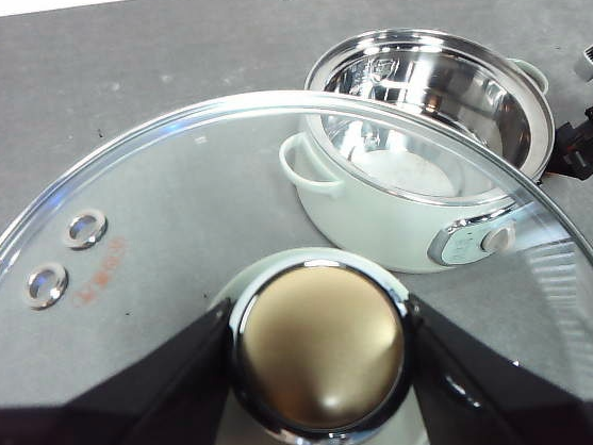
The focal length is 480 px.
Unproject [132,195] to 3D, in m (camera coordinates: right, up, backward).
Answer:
(-0.177, 0.030, -0.534)

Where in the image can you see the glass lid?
(153, 247)

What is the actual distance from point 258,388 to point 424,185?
41.5 cm

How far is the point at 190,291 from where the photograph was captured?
0.478 m

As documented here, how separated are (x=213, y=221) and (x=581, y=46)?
642 millimetres

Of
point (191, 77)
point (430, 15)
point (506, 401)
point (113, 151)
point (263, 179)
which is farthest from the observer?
point (430, 15)

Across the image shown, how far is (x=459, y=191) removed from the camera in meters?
0.466

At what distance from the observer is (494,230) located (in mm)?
411

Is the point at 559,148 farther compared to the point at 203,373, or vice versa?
the point at 559,148

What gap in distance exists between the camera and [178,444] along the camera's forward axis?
0.202ft

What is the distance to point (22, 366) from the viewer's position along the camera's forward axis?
17.03 inches

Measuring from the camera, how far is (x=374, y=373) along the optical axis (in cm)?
9.3

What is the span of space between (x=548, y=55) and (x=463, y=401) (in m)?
0.792

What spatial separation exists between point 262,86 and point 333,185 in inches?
11.70

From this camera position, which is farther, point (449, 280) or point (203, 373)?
point (449, 280)

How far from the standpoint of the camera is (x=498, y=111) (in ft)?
1.658

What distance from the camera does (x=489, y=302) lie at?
48.3 centimetres

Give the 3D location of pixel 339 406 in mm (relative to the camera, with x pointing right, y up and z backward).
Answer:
(8, -34, -91)
